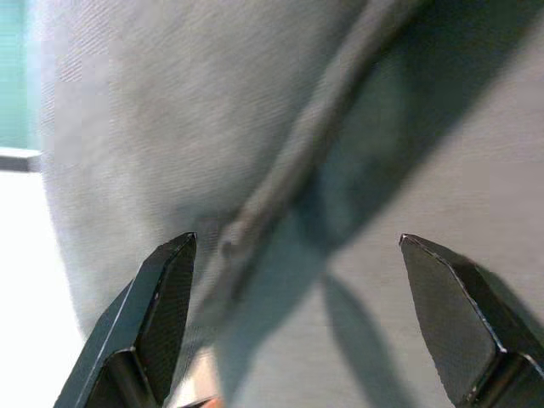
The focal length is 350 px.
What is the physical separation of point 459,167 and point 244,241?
2.96 inches

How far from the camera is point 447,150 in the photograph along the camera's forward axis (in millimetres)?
111

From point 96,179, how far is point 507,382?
11.9 centimetres

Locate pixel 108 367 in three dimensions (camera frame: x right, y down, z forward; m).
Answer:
(-0.030, 0.030, 0.063)

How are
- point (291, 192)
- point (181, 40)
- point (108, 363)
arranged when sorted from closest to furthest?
point (108, 363), point (181, 40), point (291, 192)

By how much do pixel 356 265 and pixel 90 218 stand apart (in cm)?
10.0

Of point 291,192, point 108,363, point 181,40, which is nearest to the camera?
point 108,363

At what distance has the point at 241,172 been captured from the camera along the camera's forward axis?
9.7 centimetres

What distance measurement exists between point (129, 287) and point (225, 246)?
4.5 centimetres

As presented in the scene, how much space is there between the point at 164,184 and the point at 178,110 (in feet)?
0.07

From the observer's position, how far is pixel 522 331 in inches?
2.69

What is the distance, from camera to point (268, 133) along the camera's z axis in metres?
0.09

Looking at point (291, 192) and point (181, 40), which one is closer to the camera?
point (181, 40)

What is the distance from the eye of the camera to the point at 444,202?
11.1 cm

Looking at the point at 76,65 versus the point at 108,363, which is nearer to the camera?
the point at 108,363

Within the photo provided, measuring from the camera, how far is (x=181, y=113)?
0.297ft

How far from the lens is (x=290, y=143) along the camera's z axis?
0.10 m

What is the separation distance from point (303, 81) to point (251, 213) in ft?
0.16

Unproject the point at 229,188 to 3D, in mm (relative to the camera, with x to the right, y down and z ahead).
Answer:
(-12, -4, 101)

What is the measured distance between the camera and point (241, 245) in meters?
0.12

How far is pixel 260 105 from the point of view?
8.4cm

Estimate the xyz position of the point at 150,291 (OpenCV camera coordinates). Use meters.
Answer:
(-0.026, 0.020, 0.075)

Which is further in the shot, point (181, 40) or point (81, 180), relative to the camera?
point (81, 180)
